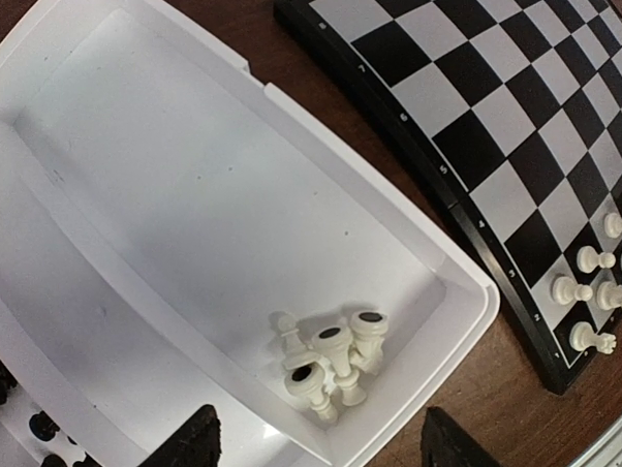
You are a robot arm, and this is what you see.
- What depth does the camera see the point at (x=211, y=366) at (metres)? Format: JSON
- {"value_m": 0.137}
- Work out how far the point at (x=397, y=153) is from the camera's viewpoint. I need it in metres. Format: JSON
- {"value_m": 0.167}
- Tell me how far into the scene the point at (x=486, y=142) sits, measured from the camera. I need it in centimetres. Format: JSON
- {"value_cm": 16.1}
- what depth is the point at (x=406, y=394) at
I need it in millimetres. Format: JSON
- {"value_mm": 133}
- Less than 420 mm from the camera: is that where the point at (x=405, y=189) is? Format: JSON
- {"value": true}
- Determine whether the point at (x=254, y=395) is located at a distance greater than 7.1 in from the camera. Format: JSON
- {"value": false}
